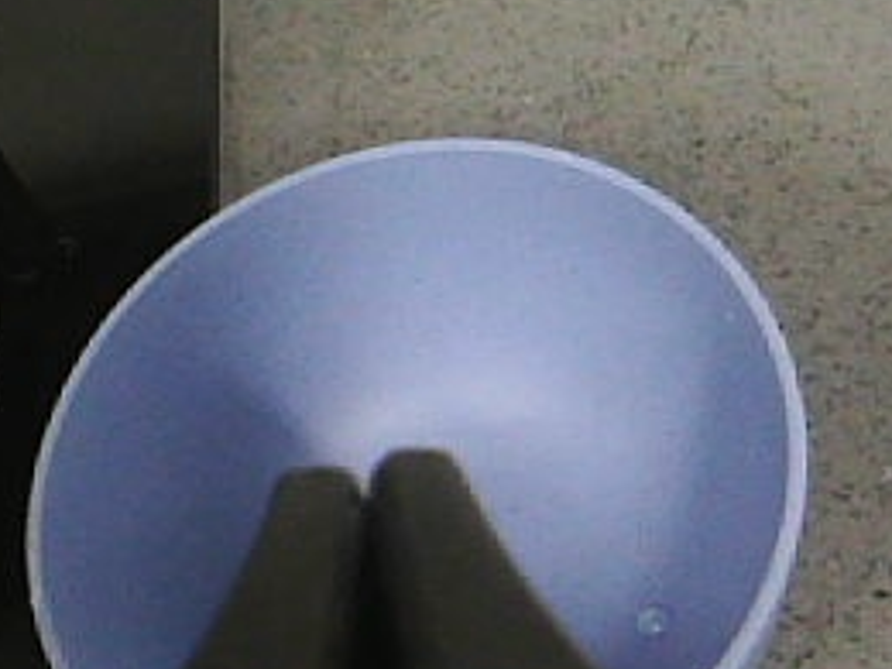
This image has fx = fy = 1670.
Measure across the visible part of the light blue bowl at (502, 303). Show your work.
Real span ~ 14.8 cm
Opposite edges: (47, 442), (805, 451)
Span in the image = sqrt((805 - 47)**2 + (451 - 442)**2) = 758 px
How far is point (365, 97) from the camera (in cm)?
47.8
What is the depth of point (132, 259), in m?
0.46
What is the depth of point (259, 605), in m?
0.09
